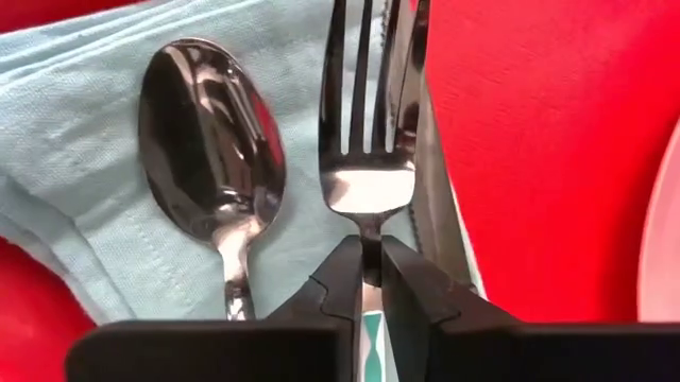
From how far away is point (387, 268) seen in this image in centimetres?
9.2

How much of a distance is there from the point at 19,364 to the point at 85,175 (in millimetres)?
62

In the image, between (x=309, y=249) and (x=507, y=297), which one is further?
(x=507, y=297)

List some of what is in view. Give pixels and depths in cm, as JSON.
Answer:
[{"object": "fork", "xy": [369, 189], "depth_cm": 10.3}, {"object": "light blue napkin", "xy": [86, 159], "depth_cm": 9.5}, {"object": "spoon", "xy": [213, 138], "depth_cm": 10.0}, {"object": "knife", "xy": [427, 216], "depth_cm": 12.4}]

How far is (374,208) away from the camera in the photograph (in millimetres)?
103

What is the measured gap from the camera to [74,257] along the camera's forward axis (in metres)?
0.098

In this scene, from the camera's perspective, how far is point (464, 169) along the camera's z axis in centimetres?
13.4

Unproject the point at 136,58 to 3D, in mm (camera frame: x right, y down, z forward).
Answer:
(-59, -39, 97)

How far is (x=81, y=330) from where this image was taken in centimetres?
10.5

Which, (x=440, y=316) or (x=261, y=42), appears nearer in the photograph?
(x=440, y=316)

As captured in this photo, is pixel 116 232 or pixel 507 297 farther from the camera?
pixel 507 297

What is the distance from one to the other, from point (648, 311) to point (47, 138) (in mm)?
246

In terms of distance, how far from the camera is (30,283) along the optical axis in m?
0.100

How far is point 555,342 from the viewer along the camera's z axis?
0.113 ft

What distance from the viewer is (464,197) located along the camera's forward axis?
13.6 cm

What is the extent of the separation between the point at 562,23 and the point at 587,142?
0.051m

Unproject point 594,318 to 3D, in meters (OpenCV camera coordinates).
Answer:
(0.120, 0.060, 0.162)
